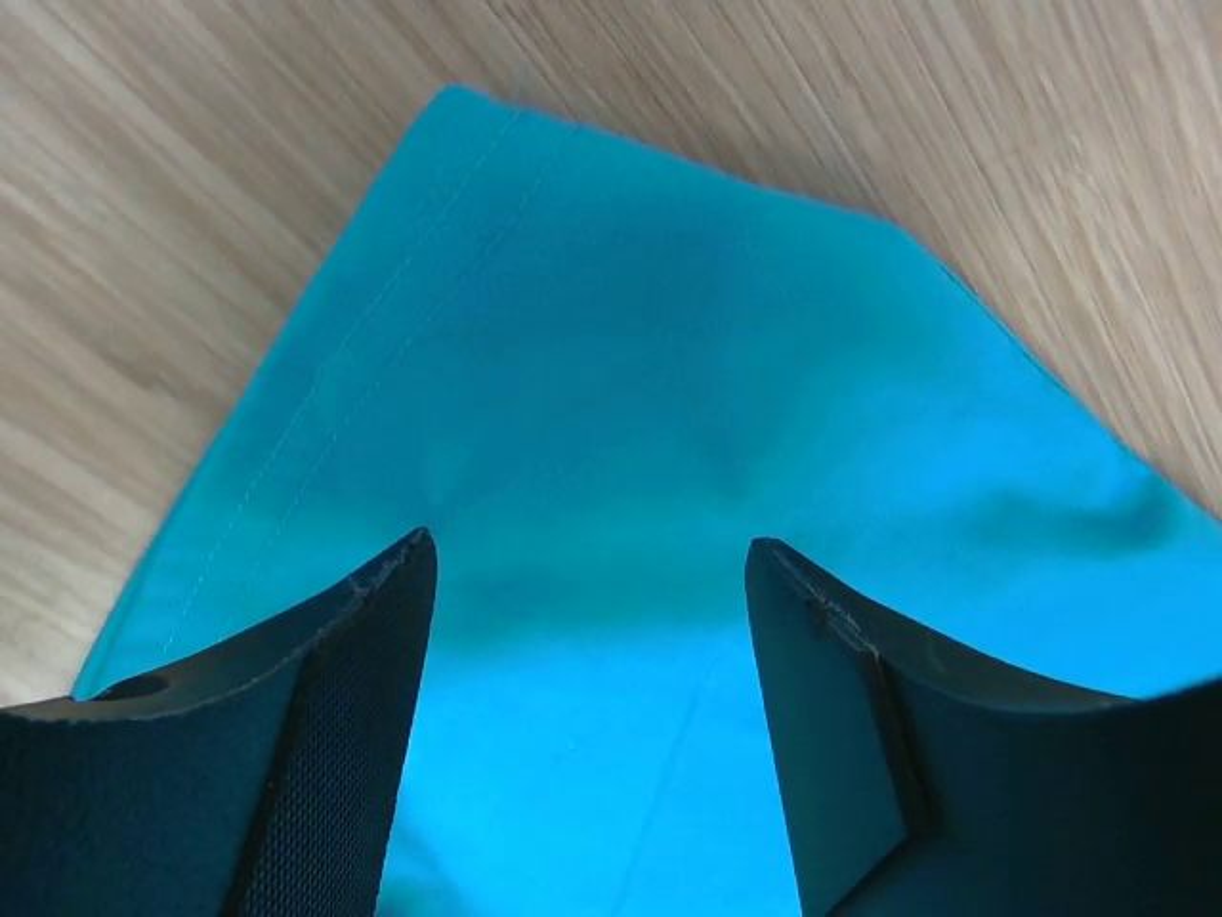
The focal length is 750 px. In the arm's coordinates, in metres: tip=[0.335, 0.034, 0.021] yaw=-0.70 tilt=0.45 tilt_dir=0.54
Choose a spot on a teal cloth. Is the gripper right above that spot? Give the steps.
Teal cloth: at (575, 352)
Going straight down, the gripper lands at: (588, 526)
Gap right in the picture ≈ -0.002 m
Gap up in the picture ≈ 0.039 m
Picture right, in the arm's axes = (cos(yaw), sin(yaw)) = (cos(-0.70), sin(-0.70)) = (0.765, -0.644)
Picture up, in the arm's axes = (-sin(yaw), cos(yaw)) = (0.644, 0.765)
Move = gap right * picture right + gap up * picture up = -0.002 * (0.765, -0.644) + 0.039 * (0.644, 0.765) = (0.024, 0.031) m
New position = tip + move = (0.335, 0.034) + (0.024, 0.031) = (0.359, 0.065) m
Length of the move = sqrt(0.024^2 + 0.031^2) = 0.039 m
Lined up (within 0.02 m)? 0.039 >= 0.02, so no
